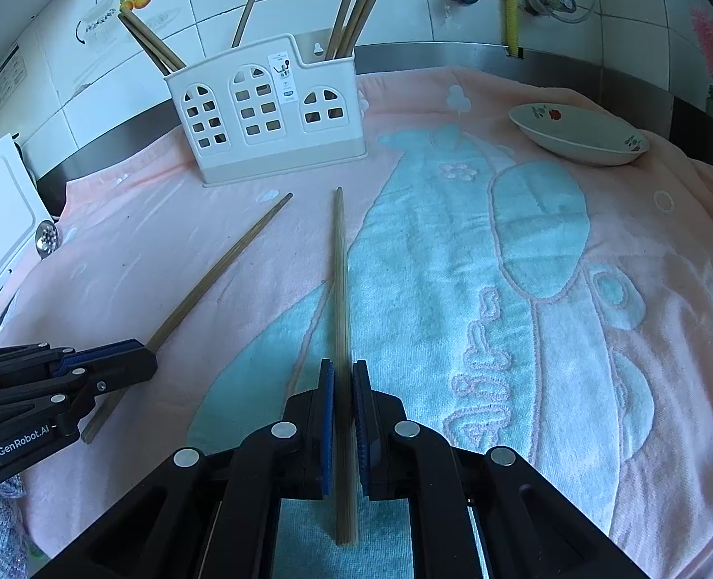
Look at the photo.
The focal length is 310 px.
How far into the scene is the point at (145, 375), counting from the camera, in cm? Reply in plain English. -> The estimated depth of the point at (145, 375) from the camera is 13.3cm.
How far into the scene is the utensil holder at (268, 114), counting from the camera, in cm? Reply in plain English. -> The estimated depth of the utensil holder at (268, 114) from the camera is 25.9cm.
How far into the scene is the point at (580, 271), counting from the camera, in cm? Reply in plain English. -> The estimated depth of the point at (580, 271) from the camera is 15.1cm.
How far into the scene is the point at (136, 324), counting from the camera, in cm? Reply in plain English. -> The estimated depth of the point at (136, 324) from the camera is 17.0cm.
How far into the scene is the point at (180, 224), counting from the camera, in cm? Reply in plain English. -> The estimated depth of the point at (180, 224) from the camera is 26.1cm.
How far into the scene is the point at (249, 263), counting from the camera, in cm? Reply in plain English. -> The estimated depth of the point at (249, 263) from the camera is 19.6cm.
